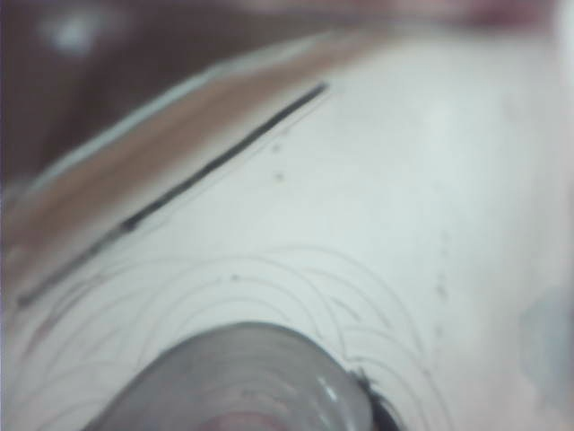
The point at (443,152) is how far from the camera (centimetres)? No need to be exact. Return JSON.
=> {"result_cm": 33}
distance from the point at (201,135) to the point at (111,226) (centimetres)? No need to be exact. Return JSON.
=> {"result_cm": 13}
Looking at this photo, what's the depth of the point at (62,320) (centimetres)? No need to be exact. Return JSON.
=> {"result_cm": 31}
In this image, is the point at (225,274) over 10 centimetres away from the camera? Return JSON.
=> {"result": true}
